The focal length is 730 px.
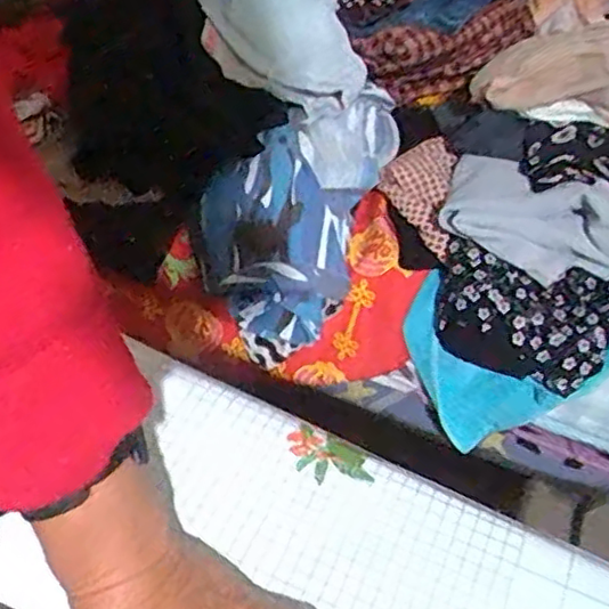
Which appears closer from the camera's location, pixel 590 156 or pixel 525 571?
pixel 525 571

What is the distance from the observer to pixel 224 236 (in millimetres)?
696

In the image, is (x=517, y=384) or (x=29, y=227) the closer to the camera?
(x=29, y=227)

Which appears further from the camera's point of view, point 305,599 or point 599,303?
point 599,303

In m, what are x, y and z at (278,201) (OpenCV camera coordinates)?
(-0.024, -0.096, 0.686)

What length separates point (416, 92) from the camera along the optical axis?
94.1 cm

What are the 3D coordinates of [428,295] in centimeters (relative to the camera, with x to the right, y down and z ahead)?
(11.4, -0.8, 67.3)

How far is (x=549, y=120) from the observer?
70.5 centimetres

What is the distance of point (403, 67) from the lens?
864 mm

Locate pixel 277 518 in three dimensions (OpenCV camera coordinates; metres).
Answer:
(-0.015, 0.121, 0.410)

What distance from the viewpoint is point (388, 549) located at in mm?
400

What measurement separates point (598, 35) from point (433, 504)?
2.155 ft

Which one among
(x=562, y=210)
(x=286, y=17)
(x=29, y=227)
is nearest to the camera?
(x=29, y=227)

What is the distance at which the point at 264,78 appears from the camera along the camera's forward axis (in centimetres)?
76.0

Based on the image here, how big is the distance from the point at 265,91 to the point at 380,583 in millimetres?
534

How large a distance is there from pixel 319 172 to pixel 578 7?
0.568 metres

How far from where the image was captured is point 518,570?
392 mm

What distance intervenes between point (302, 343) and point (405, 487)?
11.22 inches

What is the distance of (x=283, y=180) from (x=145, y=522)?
1.370 ft

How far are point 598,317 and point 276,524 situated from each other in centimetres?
38.0

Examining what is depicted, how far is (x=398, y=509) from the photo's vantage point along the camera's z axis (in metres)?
0.413

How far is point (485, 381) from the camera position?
672 mm

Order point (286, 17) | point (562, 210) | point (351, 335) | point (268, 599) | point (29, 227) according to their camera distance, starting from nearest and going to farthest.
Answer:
point (29, 227) < point (268, 599) < point (562, 210) < point (351, 335) < point (286, 17)
